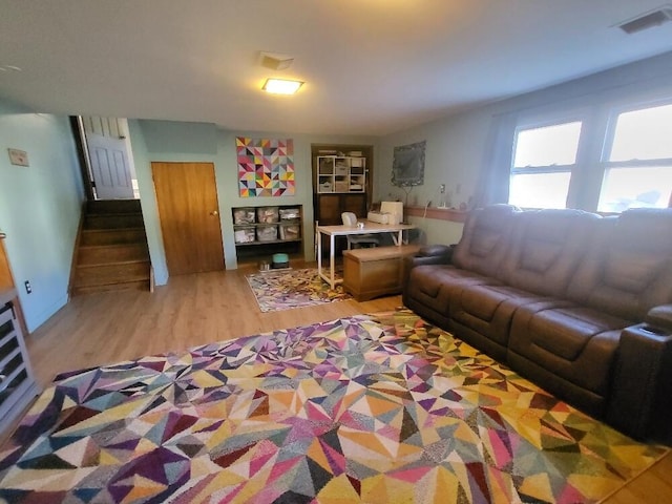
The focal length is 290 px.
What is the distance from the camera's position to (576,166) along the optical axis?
103 inches

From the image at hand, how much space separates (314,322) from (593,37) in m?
2.95

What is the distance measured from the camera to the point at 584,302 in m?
2.16

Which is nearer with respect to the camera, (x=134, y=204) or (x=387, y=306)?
(x=387, y=306)

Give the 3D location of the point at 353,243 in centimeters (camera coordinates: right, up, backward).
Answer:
(29, 15, -484)

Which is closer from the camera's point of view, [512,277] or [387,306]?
[512,277]

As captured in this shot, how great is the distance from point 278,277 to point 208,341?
6.20 feet

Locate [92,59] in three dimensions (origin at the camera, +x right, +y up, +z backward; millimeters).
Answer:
(-1640, 1300, -1963)

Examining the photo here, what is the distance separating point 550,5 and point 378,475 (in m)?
2.46

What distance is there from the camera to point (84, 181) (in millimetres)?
4598

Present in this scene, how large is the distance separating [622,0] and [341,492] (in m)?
2.69

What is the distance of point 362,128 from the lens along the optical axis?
4.59 m

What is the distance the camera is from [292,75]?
2.34 m

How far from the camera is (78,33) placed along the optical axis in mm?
1636

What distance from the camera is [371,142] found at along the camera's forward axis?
5.42 metres

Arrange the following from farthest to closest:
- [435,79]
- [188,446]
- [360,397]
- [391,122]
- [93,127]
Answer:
[93,127]
[391,122]
[435,79]
[360,397]
[188,446]

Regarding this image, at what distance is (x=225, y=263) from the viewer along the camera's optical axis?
486 cm

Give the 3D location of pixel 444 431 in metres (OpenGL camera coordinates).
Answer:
(0.60, -0.99, -1.61)

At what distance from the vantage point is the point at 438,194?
4.11 m

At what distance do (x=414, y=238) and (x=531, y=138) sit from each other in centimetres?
203

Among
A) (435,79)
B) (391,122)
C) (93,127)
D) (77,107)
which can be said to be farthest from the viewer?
(93,127)

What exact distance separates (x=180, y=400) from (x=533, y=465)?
2012 millimetres

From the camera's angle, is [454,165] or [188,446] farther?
[454,165]
